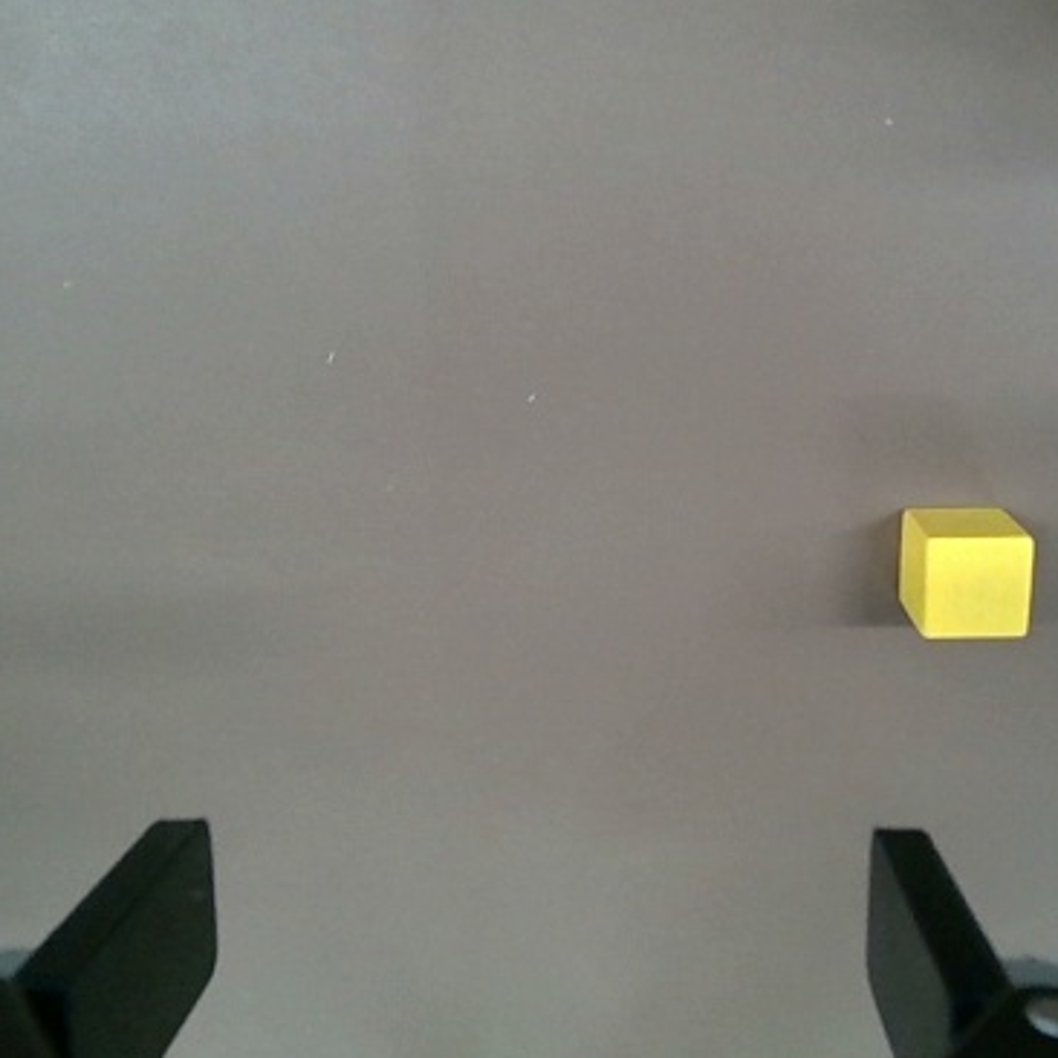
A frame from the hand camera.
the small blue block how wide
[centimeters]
not in view

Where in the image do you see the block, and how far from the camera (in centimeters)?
(966, 576), 51.3 centimeters

